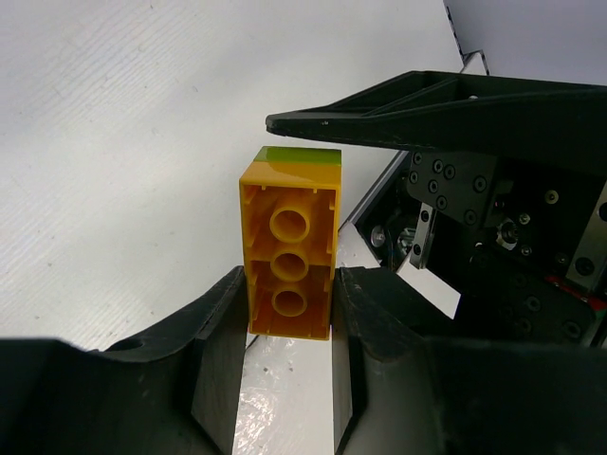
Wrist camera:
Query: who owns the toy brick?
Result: can't tell from the photo
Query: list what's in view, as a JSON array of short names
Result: ["yellow-orange toy brick", "black gripper fingers", "black mechanical part with screws", "whitish tabletop"]
Query: Which would the camera see as farther away: the yellow brick at pixel (289, 257) or the spot at pixel (78, 155)?
Result: The spot at pixel (78, 155).
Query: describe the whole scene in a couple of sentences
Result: A yellow-orange toy brick with a green strip along its top edge is between two black gripper fingers, its hollow side with three round tubes facing the camera. Behind it is a pale wood-grain surface, and a black mechanical assembly with screws comes in from the right.
